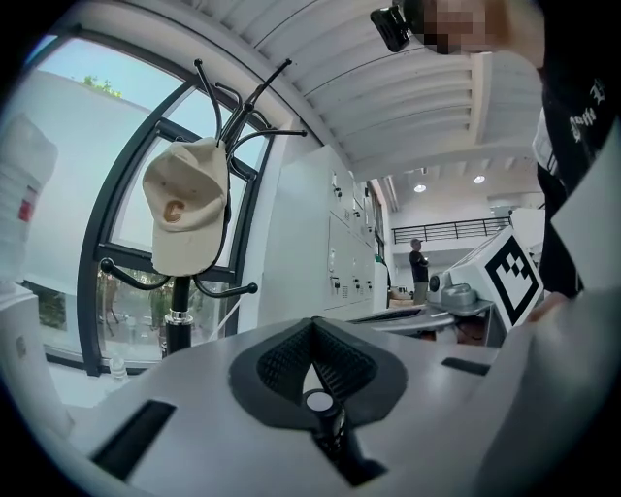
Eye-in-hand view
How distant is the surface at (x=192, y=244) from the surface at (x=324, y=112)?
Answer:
Somewhere around 197.9cm.
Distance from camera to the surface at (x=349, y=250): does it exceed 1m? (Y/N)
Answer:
N
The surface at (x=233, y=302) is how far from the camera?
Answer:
It's about 92.9cm away.
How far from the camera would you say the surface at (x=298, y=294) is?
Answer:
I'd say 63.5cm.
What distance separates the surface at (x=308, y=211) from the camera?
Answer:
About 71.5cm.
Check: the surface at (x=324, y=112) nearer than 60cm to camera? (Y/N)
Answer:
N
